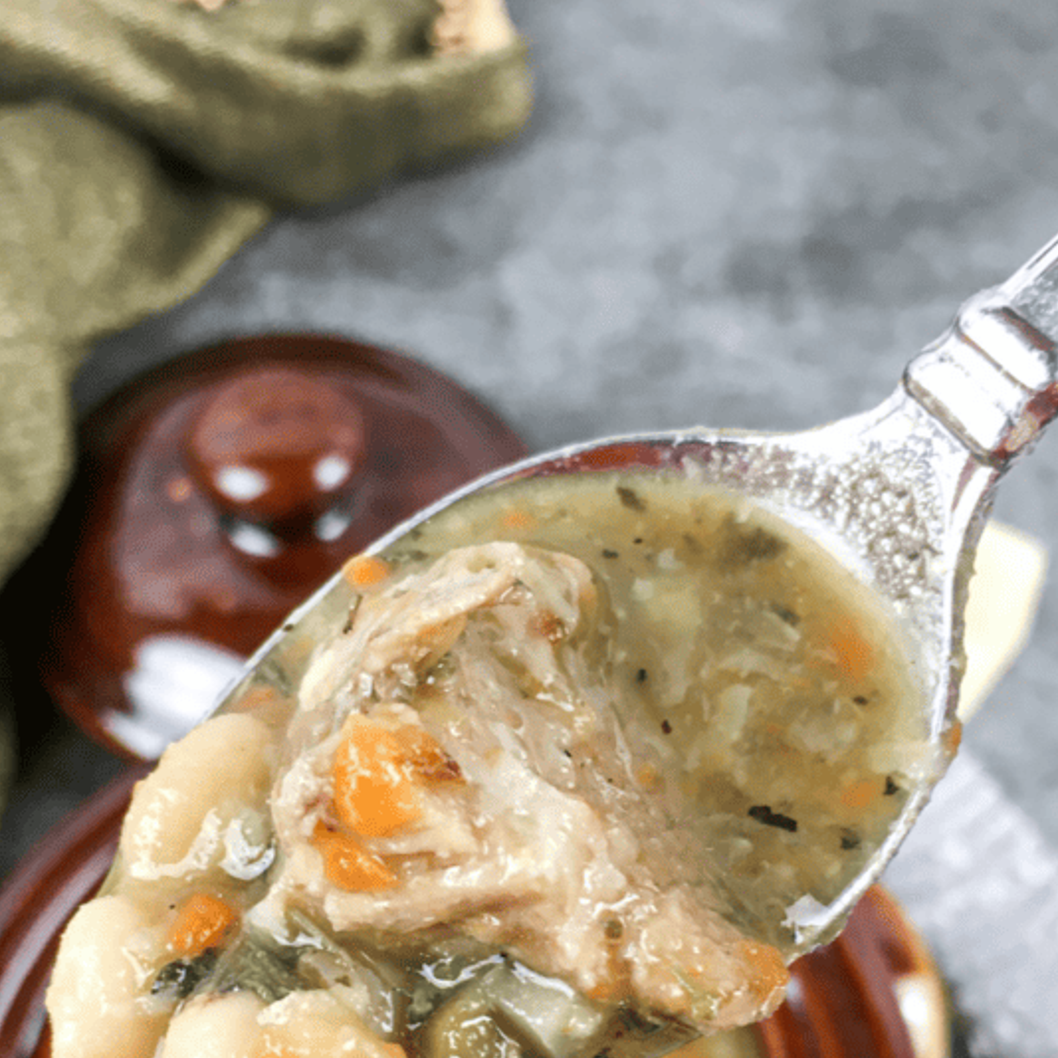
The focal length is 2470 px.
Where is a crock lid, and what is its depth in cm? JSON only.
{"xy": [234, 512], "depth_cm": 36.3}
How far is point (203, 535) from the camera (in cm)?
38.0
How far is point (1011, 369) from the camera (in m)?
0.29
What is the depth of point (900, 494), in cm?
30.0
